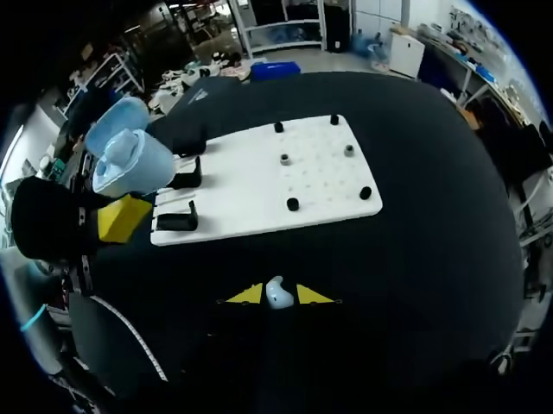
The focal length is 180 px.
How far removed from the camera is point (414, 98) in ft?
0.816

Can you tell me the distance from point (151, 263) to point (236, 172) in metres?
0.173

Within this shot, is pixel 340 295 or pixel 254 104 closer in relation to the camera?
pixel 340 295

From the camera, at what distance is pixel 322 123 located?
0.755 ft

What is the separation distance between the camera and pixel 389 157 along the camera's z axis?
205 mm

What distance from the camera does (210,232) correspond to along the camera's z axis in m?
0.197

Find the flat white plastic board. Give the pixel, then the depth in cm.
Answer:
(260,185), 20.8 cm

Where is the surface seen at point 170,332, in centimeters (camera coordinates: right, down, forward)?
(-13.9, 14.7, 16.5)

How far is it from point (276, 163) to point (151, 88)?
1984 millimetres

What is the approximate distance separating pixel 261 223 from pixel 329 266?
8.3cm

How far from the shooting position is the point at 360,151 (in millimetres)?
206

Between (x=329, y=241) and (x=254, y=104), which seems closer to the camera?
(x=329, y=241)

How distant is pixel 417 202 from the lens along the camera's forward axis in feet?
0.587

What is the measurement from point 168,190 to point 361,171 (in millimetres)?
265

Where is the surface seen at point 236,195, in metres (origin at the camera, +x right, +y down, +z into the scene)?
(-0.051, -0.025, 0.208)

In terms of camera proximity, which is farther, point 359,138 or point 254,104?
point 254,104

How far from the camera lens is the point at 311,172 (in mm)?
204

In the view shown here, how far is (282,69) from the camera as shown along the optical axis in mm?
952
